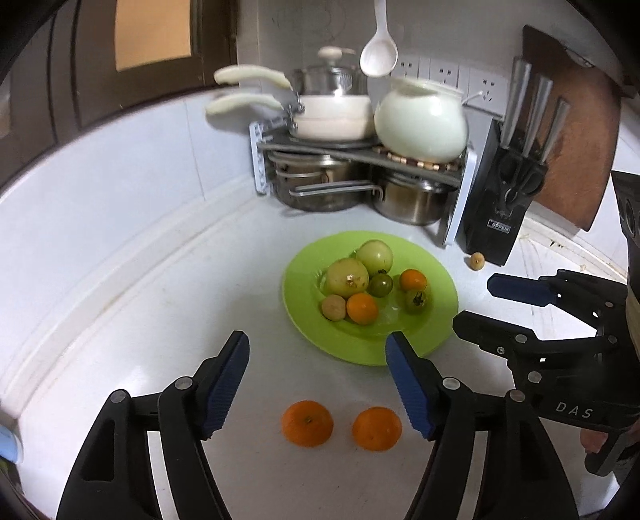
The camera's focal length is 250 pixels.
Give the depth of the small tan fruit seen at (476, 261) relative to the camera.
32.9 centimetres

How far is the spot at (229, 303) from where the picture was taken?
30.1 centimetres

Give me the range from the camera to the black knife block seen at (495, 209).
30.8 centimetres

What's the extra depth of the pot rack seen at (360, 160) beyond the green plate seen at (436, 320)?
9.6 centimetres

